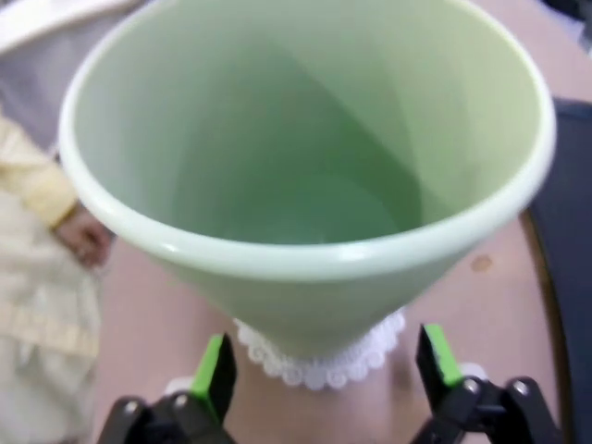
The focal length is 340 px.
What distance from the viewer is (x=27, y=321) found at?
240mm

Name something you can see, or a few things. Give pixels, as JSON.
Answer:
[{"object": "cup", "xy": [305, 166]}]

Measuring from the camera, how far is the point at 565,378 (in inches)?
5.76

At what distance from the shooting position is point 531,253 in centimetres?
18.8

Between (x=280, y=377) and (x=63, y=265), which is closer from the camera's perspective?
(x=280, y=377)

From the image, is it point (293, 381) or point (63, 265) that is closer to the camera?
point (293, 381)

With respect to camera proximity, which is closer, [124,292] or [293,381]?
[293,381]

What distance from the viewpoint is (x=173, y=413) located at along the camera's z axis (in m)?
0.08

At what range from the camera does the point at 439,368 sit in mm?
102

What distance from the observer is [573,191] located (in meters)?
0.20

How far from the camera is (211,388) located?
0.317ft

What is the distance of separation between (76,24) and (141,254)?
671 millimetres

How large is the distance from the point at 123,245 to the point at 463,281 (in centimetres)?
21.9

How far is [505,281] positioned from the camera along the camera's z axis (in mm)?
181

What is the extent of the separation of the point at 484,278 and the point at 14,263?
0.39 meters

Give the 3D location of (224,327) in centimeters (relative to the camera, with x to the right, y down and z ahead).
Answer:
(-4.0, 5.6, 18.0)

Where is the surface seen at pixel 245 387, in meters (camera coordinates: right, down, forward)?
(-0.027, 0.084, 0.164)
